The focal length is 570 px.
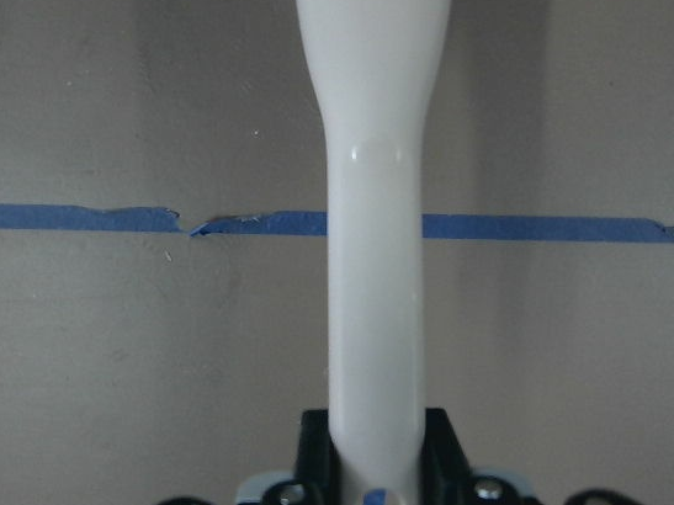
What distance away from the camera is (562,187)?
0.220 m

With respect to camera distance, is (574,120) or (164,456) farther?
(164,456)

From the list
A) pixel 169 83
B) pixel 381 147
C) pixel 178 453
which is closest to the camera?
pixel 381 147

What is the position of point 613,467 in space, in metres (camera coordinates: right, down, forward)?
(0.124, 0.096, 0.257)

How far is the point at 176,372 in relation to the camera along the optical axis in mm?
244

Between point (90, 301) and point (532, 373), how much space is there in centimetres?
18.7

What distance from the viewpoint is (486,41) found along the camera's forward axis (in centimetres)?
20.3

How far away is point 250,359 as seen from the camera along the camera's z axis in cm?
24.2

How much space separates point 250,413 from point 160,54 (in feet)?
0.495

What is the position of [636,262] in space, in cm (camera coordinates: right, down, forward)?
(12.0, 0.4, 22.9)

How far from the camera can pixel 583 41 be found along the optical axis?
20.3cm

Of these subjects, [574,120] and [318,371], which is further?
[318,371]

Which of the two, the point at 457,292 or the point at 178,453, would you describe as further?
the point at 178,453

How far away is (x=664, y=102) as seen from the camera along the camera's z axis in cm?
21.0

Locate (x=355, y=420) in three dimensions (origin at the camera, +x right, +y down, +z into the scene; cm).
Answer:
(0.5, 4.4, 15.0)

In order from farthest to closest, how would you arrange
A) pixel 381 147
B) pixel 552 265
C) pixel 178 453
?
1. pixel 178 453
2. pixel 552 265
3. pixel 381 147

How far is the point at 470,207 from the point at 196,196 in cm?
10.7

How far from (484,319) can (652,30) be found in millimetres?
125

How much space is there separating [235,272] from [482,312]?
0.334ft

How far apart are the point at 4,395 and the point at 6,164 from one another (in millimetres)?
102

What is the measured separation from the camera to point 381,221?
0.152 meters

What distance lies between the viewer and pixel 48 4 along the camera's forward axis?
199mm

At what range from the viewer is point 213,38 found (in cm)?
20.3
